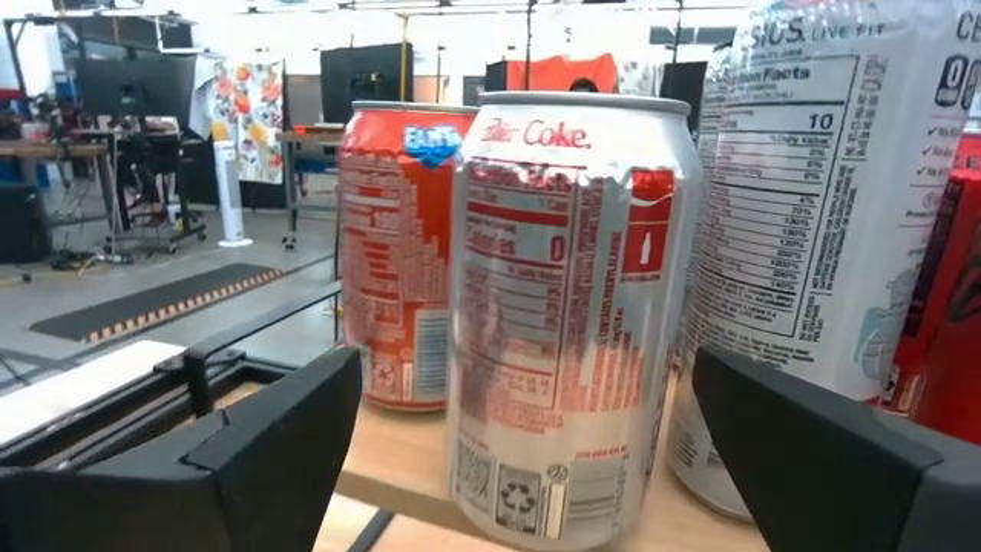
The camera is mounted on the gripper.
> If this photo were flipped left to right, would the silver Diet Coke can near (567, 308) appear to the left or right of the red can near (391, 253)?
Left
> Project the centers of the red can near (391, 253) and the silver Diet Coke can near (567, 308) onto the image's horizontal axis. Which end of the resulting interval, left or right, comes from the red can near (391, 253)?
Left
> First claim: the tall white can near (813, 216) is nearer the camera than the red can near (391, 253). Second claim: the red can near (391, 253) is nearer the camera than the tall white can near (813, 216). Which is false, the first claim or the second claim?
The second claim
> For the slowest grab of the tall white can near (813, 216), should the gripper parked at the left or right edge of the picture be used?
Left
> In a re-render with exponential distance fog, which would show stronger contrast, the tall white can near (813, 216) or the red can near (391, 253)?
The tall white can
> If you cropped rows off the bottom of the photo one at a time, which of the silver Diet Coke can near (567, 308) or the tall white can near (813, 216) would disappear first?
The silver Diet Coke can
